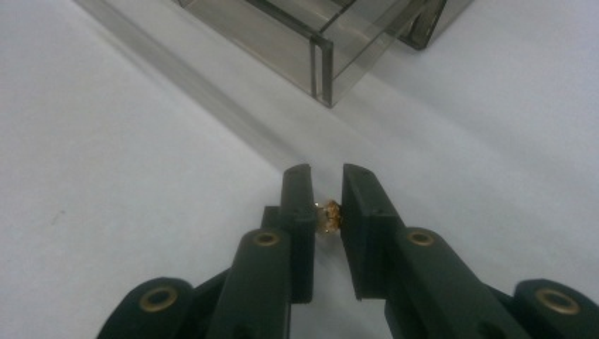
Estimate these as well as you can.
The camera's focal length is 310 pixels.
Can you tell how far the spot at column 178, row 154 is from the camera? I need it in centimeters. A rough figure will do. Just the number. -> 14
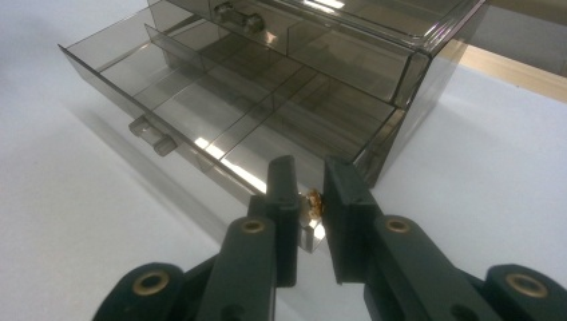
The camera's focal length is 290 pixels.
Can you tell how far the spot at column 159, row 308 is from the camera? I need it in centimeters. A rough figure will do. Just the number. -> 5
